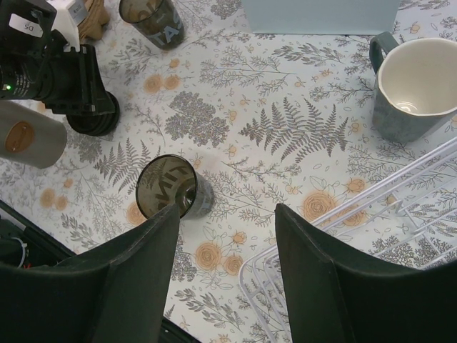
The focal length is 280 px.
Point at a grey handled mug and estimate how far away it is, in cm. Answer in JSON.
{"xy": [416, 75], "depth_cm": 29.5}
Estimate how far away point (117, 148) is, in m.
0.51
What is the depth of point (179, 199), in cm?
42.9
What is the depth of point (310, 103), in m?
0.41
